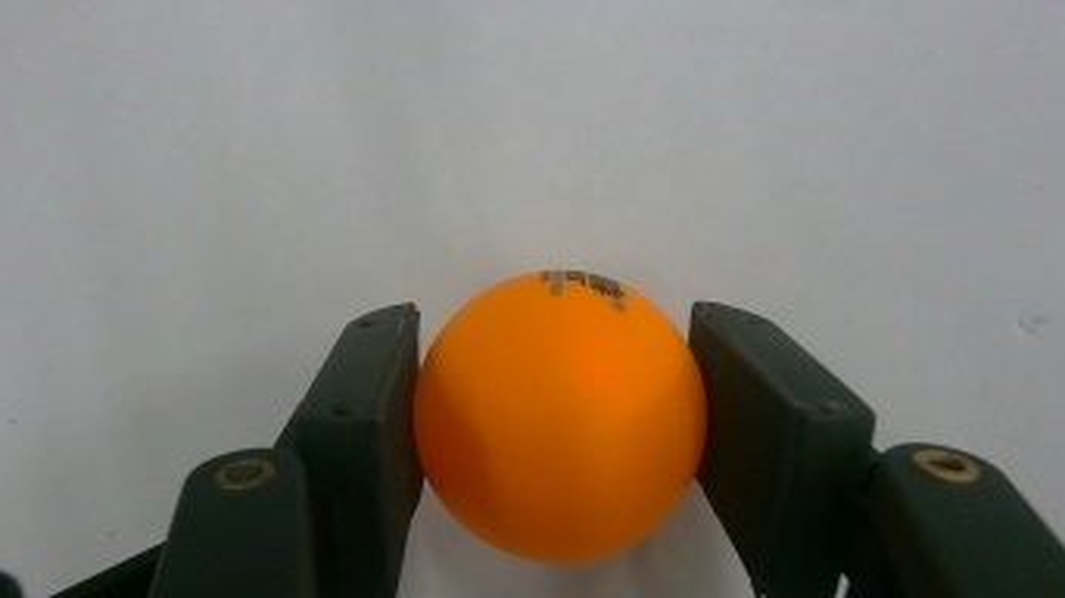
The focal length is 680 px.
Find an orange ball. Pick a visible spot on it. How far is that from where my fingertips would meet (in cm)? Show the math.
Where the fingertips would meet: at (559, 425), depth: about 11.2 cm
Orange ball: at (558, 393), depth: about 8.5 cm
Forward = object depth - fingertip depth = 8.5 - 11.2 = -2.7 cm
Right of the fingertips: about -0.2 cm
Down from the fingertips: about -0.6 cm
Total distance = sqrt(forward^2 + right^2 + down^2) = sqrt((-2.7)^2 + (-0.2)^2 + (-0.6)^2) = 2.8 cm
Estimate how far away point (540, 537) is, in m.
0.09
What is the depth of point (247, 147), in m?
0.13
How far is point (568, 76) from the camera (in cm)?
12.8
